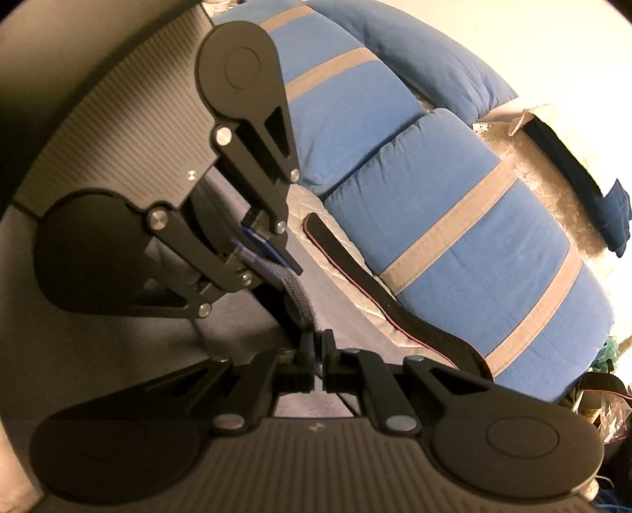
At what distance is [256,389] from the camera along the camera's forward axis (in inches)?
2.71

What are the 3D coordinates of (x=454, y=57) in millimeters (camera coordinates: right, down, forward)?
(334, -501, 504)

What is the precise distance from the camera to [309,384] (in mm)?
92

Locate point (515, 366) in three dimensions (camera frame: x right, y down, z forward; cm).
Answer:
(32.9, 16.1, 37.9)

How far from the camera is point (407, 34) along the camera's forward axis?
1.718 feet

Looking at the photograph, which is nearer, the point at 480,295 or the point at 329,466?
the point at 329,466

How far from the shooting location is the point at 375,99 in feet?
1.597

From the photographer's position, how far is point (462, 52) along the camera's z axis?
51.5 cm

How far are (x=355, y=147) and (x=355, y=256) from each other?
20.3cm

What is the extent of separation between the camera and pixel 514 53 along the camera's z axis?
55.0 centimetres

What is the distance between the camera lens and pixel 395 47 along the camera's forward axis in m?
0.533

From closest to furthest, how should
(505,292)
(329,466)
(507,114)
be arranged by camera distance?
(329,466)
(505,292)
(507,114)

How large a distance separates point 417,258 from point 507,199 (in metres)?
0.199

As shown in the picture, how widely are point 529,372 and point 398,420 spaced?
0.486m

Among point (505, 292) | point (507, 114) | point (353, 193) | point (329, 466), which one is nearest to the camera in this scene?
point (329, 466)

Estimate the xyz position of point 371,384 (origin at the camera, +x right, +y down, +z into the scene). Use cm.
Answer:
(1.5, 3.1, 7.1)

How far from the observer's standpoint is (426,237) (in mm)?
436

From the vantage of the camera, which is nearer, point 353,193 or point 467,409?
point 467,409

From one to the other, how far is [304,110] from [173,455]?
0.556 metres

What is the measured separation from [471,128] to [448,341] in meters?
0.450

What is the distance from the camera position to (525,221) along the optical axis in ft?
1.309

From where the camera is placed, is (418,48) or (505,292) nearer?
(505,292)

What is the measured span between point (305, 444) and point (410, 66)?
72.4 centimetres
